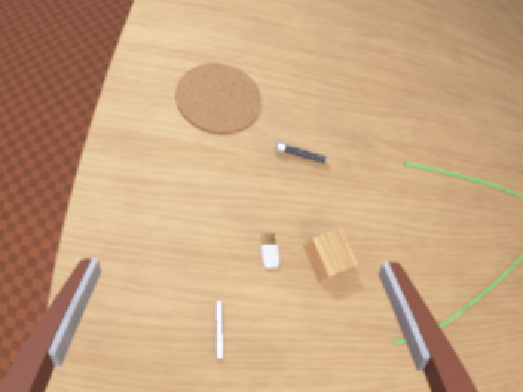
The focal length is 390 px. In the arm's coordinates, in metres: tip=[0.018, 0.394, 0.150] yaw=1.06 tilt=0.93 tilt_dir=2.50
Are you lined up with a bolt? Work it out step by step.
Bolt: at (299, 152)
Going straight down, the gripper lands at: (190, 325)
Error right in the image ≈ 0.105 m
Error up in the image ≈ 0.181 m
Image right, in the arm's axes = (cos(yaw), sin(yaw)) = (cos(1.06), sin(1.06)) = (0.489, 0.872)
Image up, in the arm's axes = (-sin(yaw), cos(yaw)) = (-0.872, 0.489)
Move = error right × image right + error up × image up = 0.105 × (0.489, 0.872) + 0.181 × (-0.872, 0.489) = (-0.106, 0.180) m
Goal = tip + move = (0.018, 0.394) + (-0.106, 0.180) = (-0.088, 0.574) m
Distance to move = √((-0.106)² + 0.180²) = 0.209 m
Lined up (within 0.02 m)? 0.209 ≥ 0.02, so no
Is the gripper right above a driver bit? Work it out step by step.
Driver bit: at (219, 330)
Going straight down, the gripper lands at: (190, 325)
Error right in the image ≈ 0.025 m
Error up in the image ≈ -0.003 m
Image right, in the arm's axes = (cos(yaw), sin(yaw)) = (cos(1.06), sin(1.06)) = (0.489, 0.872)
Image up, in the arm's axes = (-sin(yaw), cos(yaw)) = (-0.872, 0.489)
Move = error right × image right + error up × image up = 0.025 × (0.489, 0.872) + (-0.003) × (-0.872, 0.489) = (0.015, 0.020) m
Goal = tip + move = (0.018, 0.394) + (0.015, 0.020) = (0.033, 0.414) m
Distance to move = √(0.015² + 0.020²) = 0.025 m
Lined up (within 0.02 m)? 0.025 ≥ 0.02, so no
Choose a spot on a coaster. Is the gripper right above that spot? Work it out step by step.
Coaster: at (219, 98)
Going straight down, the gripper lands at: (190, 325)
Error right in the image ≈ 0.017 m
Error up in the image ≈ 0.244 m
Image right, in the arm's axes = (cos(yaw), sin(yaw)) = (cos(1.06), sin(1.06)) = (0.489, 0.872)
Image up, in the arm's axes = (-sin(yaw), cos(yaw)) = (-0.872, 0.489)
Move = error right × image right + error up × image up = 0.017 × (0.489, 0.872) + 0.244 × (-0.872, 0.489) = (-0.204, 0.134) m
Goal = tip + move = (0.018, 0.394) + (-0.204, 0.134) = (-0.186, 0.528) m
Distance to move = √((-0.204)² + 0.134²) = 0.244 m
Lined up (within 0.02 m)? 0.244 ≥ 0.02, so no
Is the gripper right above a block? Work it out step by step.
Block: at (329, 254)
Going straight down, the gripper lands at: (190, 325)
Error right in the image ≈ 0.123 m
Error up in the image ≈ 0.065 m
Image right, in the arm's axes = (cos(yaw), sin(yaw)) = (cos(1.06), sin(1.06)) = (0.489, 0.872)
Image up, in the arm's axes = (-sin(yaw), cos(yaw)) = (-0.872, 0.489)
Move = error right × image right + error up × image up = 0.123 × (0.489, 0.872) + 0.065 × (-0.872, 0.489) = (0.003, 0.139) m
Goal = tip + move = (0.018, 0.394) + (0.003, 0.139) = (0.021, 0.533) m
Distance to move = √(0.003² + 0.139²) = 0.139 m
Lined up (within 0.02 m)? 0.139 ≥ 0.02, so no
